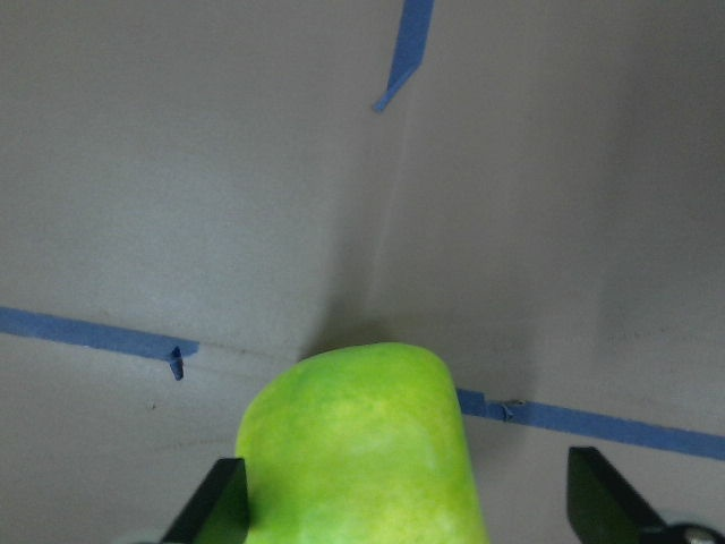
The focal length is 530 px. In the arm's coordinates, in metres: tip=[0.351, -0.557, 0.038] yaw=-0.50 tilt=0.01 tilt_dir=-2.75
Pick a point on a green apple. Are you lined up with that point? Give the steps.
Green apple: pixel (351, 444)
Spot straight below the gripper: (403, 461)
Error right in the image ~ -0.014 m
Error up in the image ~ 0.012 m
Image right, in the arm's axes = (cos(yaw), sin(yaw)) = (cos(-0.50), sin(-0.50)) = (0.878, -0.479)
Image up, in the arm's axes = (-sin(yaw), cos(yaw)) = (0.479, 0.878)
Move = error right * image right + error up * image up = -0.014 * (0.878, -0.479) + 0.012 * (0.479, 0.878) = (-0.007, 0.017) m
Goal = tip + move = (0.351, -0.557) + (-0.007, 0.017) = (0.344, -0.540) m
Length of the move = sqrt((-0.007)**2 + 0.017**2) = 0.018 m
Lined up (within 0.02 m)? 0.018 < 0.02, so yes
